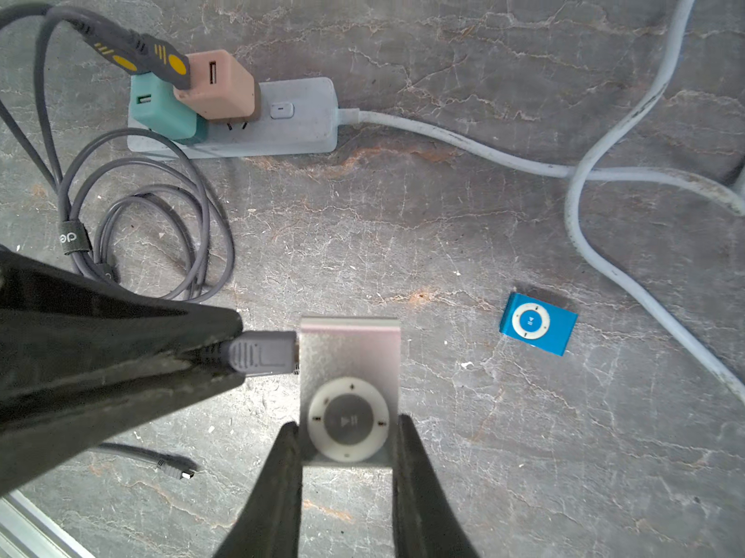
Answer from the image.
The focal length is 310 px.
<question>To get my fingers lined up with the grey power strip, which way and how far do I move sideways? (Unit: mm) No need to be exact. Return JSON. Positive means left.</question>
<answer>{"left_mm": 30}</answer>
<question>what's the forward distance to the tan charger cube at (217, 87) from the fingertips along the approach axis
(Unit: mm) No need to be exact. Return JSON.</question>
<answer>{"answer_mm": 155}</answer>
<question>Say how far the tool tip is from the teal charger cube at (159, 111). (Unit: mm) No need to be exact. Return JSON.</question>
<answer>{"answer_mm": 213}</answer>
<question>in gripper-cam coordinates, is the grey power strip an up move or a down move? Return JSON.</question>
<answer>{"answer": "up"}</answer>
<question>How far above or below the gripper's pointing line does the tan charger cube at (217, 87) sit in the in-hand camera? (Unit: mm) No need to be exact. Return JSON. Count up as positive.</question>
<answer>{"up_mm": 96}</answer>
<question>How far in front of the end effector tip, along its axis, is the grey power strip? (Unit: mm) No need to be exact. Return JSON.</question>
<answer>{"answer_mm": 186}</answer>
